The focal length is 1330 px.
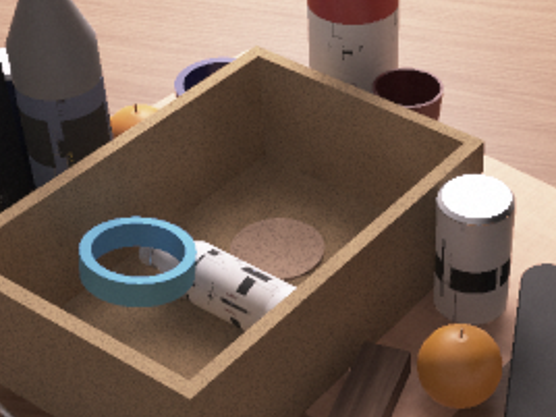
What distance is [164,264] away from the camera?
1173 mm

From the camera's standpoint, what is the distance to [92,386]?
1023 millimetres

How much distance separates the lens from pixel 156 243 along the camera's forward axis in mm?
1162

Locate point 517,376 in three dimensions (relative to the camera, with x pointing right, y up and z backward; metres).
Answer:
(0.198, -0.140, -1.084)

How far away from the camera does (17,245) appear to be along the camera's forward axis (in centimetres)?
112.0

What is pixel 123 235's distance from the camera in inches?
45.50

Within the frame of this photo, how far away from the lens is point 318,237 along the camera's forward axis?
124.2 centimetres

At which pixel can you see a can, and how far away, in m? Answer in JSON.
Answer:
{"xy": [474, 249], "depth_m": 1.089}

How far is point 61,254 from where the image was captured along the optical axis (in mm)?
1165

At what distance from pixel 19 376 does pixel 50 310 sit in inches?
4.15

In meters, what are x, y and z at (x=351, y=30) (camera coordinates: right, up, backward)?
(0.069, 0.167, -1.253)

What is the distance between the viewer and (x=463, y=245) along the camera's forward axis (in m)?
1.090
